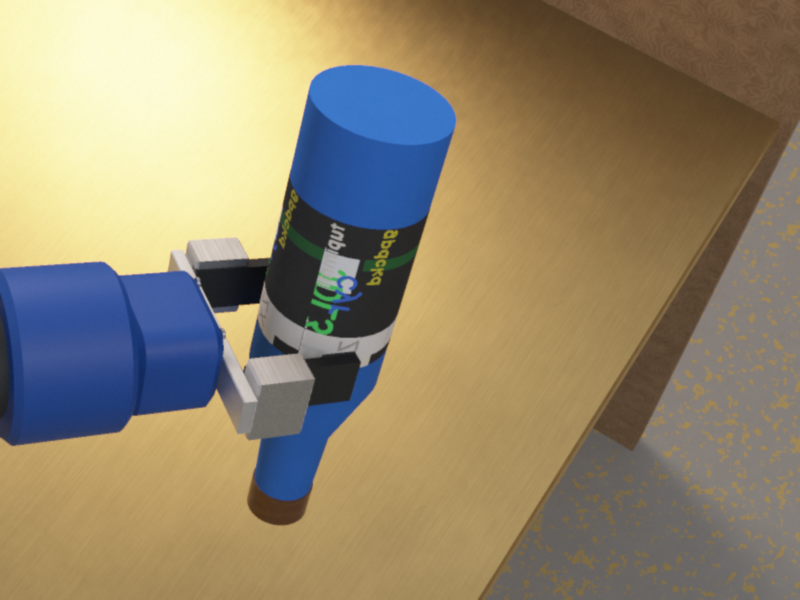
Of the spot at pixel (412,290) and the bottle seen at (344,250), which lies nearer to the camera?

The bottle seen at (344,250).

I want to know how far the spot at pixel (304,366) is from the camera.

Around 546mm.

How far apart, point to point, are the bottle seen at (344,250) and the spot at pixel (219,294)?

Around 91mm.

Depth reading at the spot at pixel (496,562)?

Around 849mm.

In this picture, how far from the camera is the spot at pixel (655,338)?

Around 1374mm.

